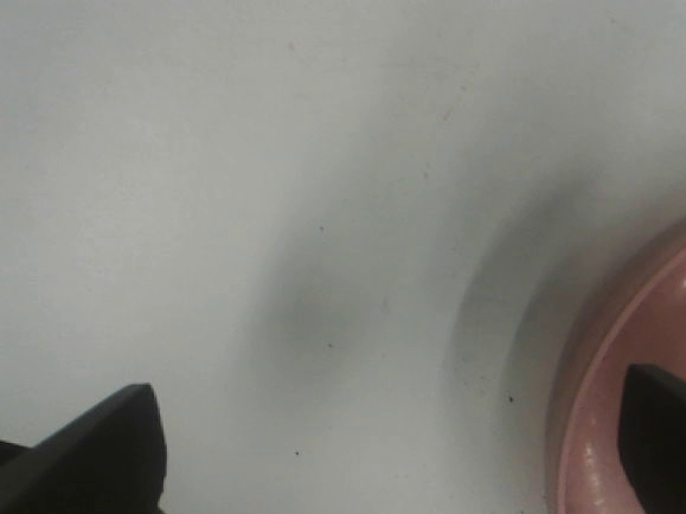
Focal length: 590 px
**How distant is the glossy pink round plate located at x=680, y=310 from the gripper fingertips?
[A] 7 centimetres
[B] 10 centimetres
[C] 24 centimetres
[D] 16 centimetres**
D

